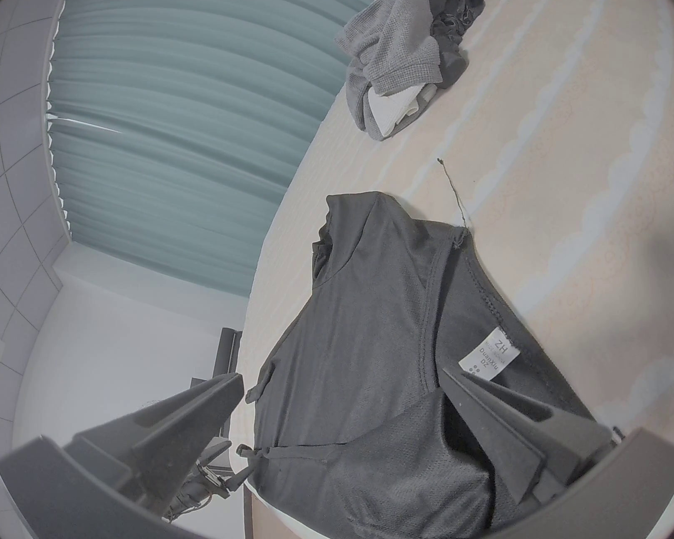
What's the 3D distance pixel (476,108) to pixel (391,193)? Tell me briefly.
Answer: It's about 5.1 in.
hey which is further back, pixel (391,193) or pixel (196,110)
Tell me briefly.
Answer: Farther: pixel (196,110)
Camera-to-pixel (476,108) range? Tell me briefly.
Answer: Its depth is about 5.9 in.
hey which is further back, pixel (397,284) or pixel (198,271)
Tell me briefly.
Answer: Pixel (198,271), I'd say.
